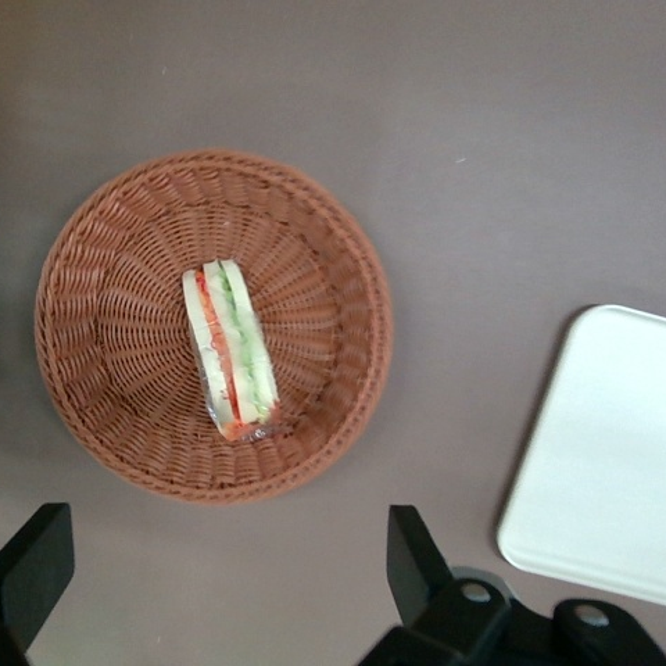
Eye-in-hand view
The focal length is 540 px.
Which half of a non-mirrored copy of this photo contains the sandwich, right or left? left
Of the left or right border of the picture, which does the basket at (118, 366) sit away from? right
